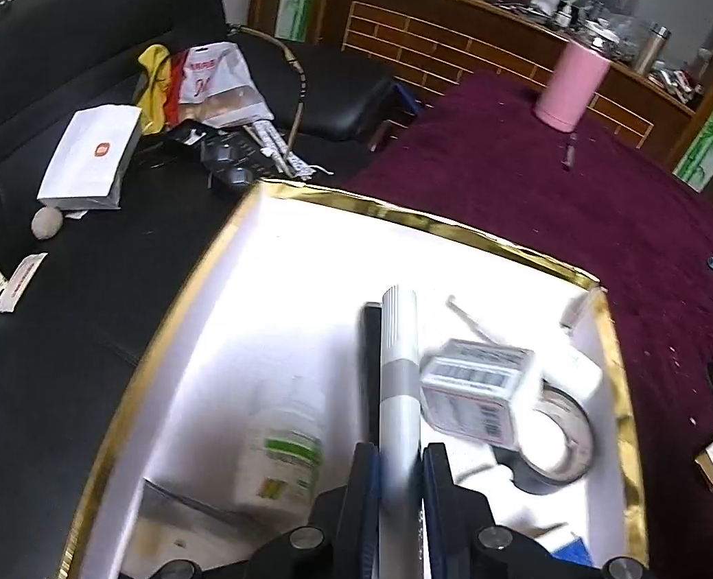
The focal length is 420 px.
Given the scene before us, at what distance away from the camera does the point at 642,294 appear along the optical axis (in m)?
0.330

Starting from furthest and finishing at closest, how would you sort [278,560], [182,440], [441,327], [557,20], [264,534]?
[557,20], [441,327], [182,440], [264,534], [278,560]

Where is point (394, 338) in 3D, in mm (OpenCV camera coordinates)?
(12, 16, 137)

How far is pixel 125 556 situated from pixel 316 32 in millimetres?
1499

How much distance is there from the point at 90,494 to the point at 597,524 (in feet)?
0.760

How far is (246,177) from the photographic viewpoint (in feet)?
2.656

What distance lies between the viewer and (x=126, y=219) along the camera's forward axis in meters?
0.737

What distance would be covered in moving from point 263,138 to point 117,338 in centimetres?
58.9

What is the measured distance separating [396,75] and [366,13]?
233mm

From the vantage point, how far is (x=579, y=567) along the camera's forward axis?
2.35 inches

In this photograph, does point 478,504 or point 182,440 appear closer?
point 478,504

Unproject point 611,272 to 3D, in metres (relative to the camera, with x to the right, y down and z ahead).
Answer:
(0.233, -0.022, 0.339)

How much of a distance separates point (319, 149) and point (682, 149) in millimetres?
1101

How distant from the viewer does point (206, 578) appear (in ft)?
0.213

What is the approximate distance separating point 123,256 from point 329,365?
632 millimetres

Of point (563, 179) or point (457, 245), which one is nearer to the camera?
point (457, 245)

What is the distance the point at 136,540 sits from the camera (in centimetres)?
11.8

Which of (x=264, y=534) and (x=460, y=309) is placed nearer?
(x=264, y=534)

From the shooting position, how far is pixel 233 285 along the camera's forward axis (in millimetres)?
224

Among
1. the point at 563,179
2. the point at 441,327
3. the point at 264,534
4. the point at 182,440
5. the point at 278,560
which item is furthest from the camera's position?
the point at 563,179

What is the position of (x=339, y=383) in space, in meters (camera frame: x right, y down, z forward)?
(-0.009, 0.046, 0.205)

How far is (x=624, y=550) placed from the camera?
139 millimetres

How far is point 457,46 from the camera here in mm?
1069
